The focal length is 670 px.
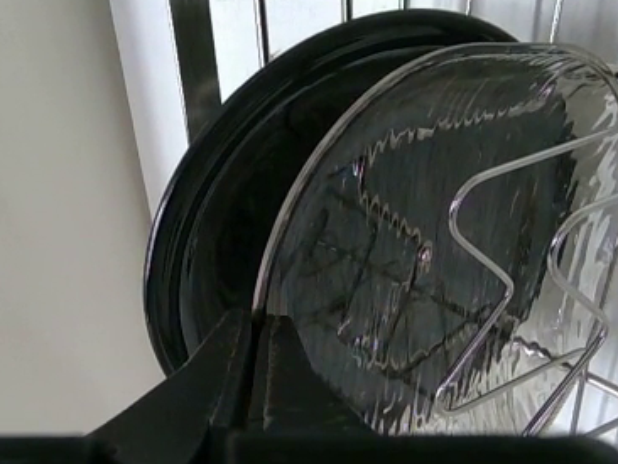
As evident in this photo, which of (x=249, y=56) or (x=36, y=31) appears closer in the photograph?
(x=249, y=56)

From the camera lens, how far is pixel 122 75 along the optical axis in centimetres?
47.1

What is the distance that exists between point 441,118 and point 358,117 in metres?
0.028

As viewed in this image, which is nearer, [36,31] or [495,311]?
[495,311]

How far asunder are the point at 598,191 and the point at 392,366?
0.301 feet

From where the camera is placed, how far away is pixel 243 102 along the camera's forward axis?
16.3cm

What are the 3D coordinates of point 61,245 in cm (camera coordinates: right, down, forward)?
(-18.2, 1.0, 48.1)

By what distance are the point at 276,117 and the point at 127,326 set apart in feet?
1.379

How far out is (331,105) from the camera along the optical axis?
0.565 ft

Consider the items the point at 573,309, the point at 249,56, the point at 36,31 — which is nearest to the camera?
the point at 573,309

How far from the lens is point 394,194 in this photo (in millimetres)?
177

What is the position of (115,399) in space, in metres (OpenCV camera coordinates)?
(-0.167, 0.145, 0.562)

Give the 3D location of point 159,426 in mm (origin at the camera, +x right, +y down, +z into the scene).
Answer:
(-19, 24, 82)

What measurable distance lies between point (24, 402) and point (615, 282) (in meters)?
0.436

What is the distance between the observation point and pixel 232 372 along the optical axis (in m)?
0.105

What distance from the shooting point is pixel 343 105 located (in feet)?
0.569

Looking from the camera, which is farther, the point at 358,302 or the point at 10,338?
the point at 10,338

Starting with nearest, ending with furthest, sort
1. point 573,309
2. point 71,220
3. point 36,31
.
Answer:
point 573,309 < point 36,31 < point 71,220

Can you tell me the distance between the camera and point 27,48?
421 mm

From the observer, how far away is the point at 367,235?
177 mm

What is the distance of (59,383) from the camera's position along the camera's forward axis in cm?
51.8

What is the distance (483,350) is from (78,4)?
13.98 inches
